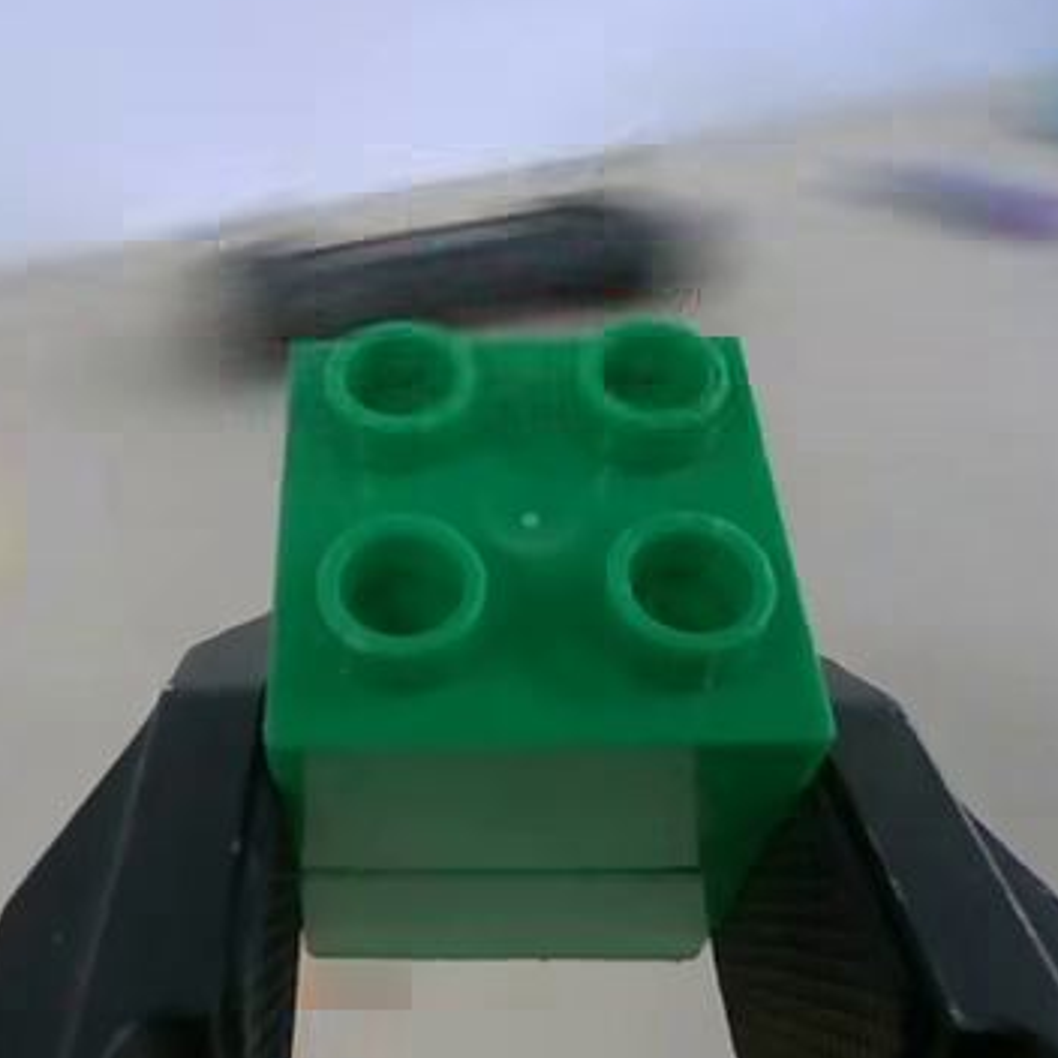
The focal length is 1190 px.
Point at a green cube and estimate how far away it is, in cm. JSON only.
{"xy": [548, 683], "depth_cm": 6.9}
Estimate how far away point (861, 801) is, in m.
0.07
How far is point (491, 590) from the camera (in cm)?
7.3
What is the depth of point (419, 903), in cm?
8.5
